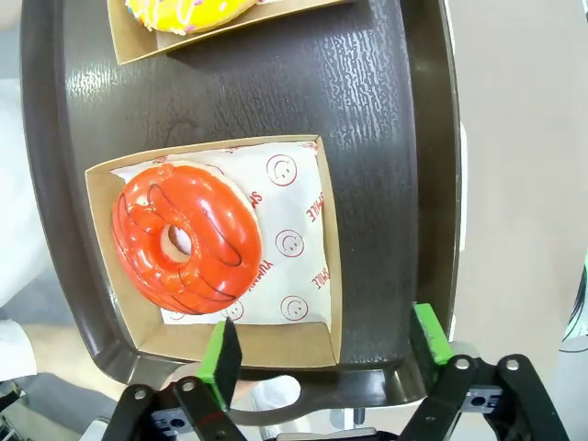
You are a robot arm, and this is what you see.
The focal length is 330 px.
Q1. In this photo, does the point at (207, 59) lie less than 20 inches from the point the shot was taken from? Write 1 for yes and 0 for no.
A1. 1

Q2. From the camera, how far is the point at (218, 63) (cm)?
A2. Its depth is about 21.7 centimeters.

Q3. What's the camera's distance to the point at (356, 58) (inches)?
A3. 8.0 inches from the camera.

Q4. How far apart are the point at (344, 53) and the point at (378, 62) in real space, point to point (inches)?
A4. approx 1.0 inches

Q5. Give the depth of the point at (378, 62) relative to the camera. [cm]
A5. Approximately 20.4 centimeters.

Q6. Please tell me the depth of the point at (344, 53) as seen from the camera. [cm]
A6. Somewhere near 20.4 centimeters.

